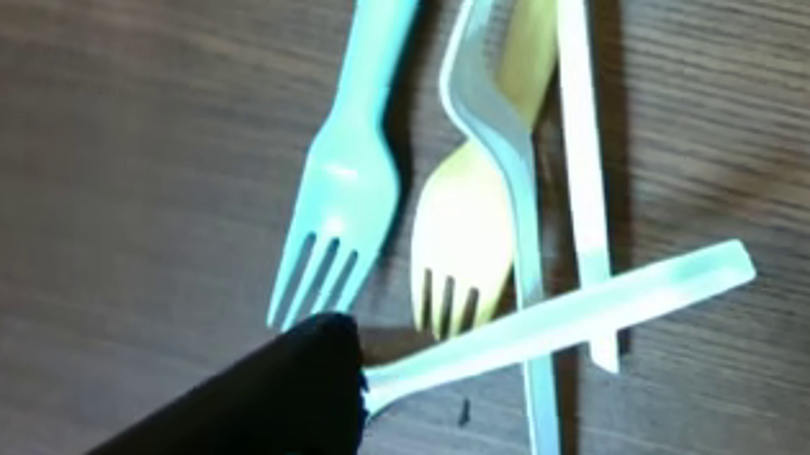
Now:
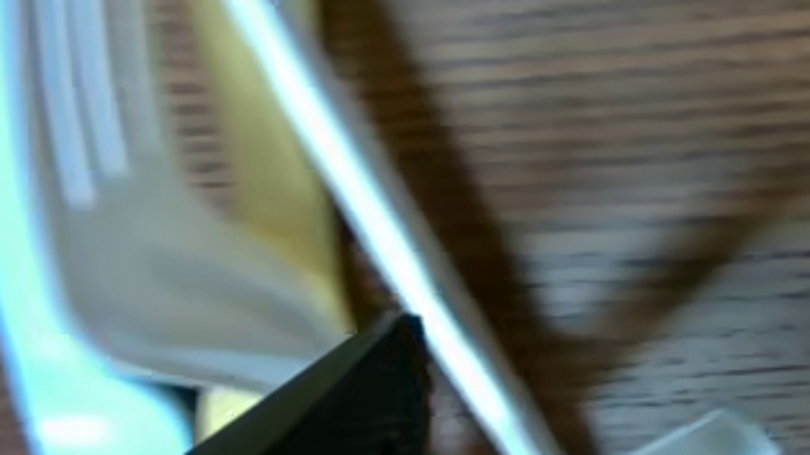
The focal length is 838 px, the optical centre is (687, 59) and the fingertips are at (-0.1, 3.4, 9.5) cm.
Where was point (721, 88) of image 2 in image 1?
[777, 97]
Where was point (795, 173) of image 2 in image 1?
[800, 156]
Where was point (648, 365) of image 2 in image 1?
[680, 243]
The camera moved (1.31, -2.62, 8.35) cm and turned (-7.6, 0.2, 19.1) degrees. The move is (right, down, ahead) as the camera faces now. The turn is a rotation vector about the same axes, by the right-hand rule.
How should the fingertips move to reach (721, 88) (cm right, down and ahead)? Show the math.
Match in image 1: (777, 97)
Lens distortion: small
Without the rotation = (777, 97) rotated by (7.6, -0.2, -19.1) degrees = (764, -44)
Disparity in y = -44 - 88 = -132 px
Pixels from centre = -44 - 59 = -103 px
Depth = (focal length * move down - pixels from centre * move ahead) / disparity = (838 * (-2.62) - (-103) * 8.35) / (-132) = (-2195.56 - (-860.05)) / (-132) = -1335.51 / (-132) = 10.1 cm
Right of the camera = (x - centre x) * depth / focal length = (721 - 687) * 10.1 / 838 = 0.4 cm
Down from the camera = (y - centre y) * depth / focal length = (88 - 59) * 10.1 / 838 = 0.3 cm
From the fingertips = (right, down, depth) - fingertips = (0.4, 0.3, 10.1) - (-0.1, 3.4, 9.5) = (0.5, -3.1, 0.6) cm
Would closing now pinch that exact spot? no
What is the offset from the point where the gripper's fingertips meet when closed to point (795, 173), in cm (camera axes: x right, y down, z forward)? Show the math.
Match in image 1: (800, 156)
Lens distortion: small
Without the rotation = (800, 156) rotated by (7.6, -0.2, -19.1) degrees = (804, 5)
Disparity in y = 5 - 173 = -168 px
Pixels from centre = 5 - 59 = -54 px
Depth = (focal length * move down - pixels from centre * move ahead) / disparity = (838 * (-2.62) - (-54) * 8.35) / (-168) = (-2195.56 - (-450.9)) / (-168) = -1744.66 / (-168) = 10.4 cm
Right of the camera = (x - centre x) * depth / focal length = (795 - 687) * 10.4 / 838 = 1.3 cm
Down from the camera = (y - centre y) * depth / focal length = (173 - 59) * 10.4 / 838 = 1.4 cm
From the fingertips = (right, down, depth) - fingertips = (1.3, 1.4, 10.4) - (-0.1, 3.4, 9.5) = (1.4, -2.0, 0.9) cm
Would closing now pinch that exact spot? no
